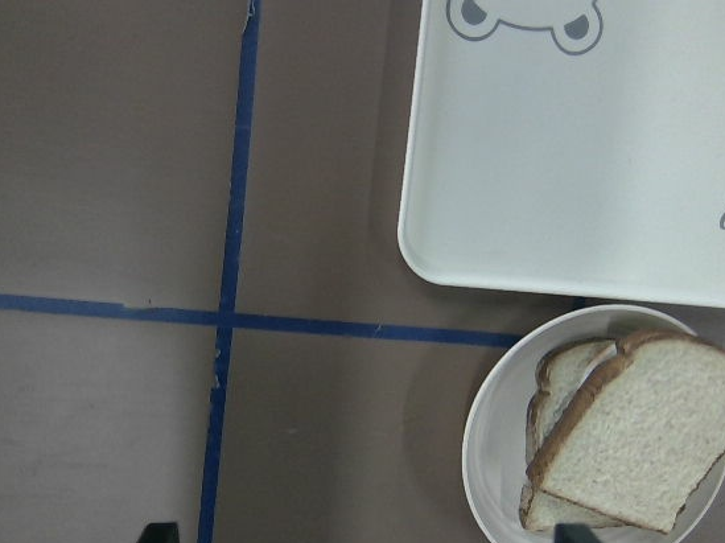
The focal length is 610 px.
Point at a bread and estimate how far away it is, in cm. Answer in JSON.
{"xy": [643, 430], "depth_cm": 38.5}
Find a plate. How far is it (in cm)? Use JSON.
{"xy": [493, 436], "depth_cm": 40.6}
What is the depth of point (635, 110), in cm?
38.4
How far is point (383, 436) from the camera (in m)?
0.402
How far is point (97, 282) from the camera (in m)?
0.360
